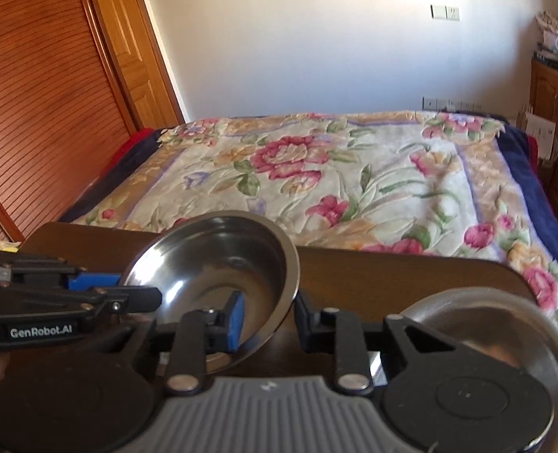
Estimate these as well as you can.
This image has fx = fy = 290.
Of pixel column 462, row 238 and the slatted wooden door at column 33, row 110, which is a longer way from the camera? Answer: The slatted wooden door at column 33, row 110.
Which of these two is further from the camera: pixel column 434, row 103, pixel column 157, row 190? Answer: Pixel column 434, row 103.
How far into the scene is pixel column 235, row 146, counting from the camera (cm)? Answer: 108.1 cm.
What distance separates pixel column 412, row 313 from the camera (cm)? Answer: 13.1 cm.
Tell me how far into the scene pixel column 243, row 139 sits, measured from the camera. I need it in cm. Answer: 111.8 cm.
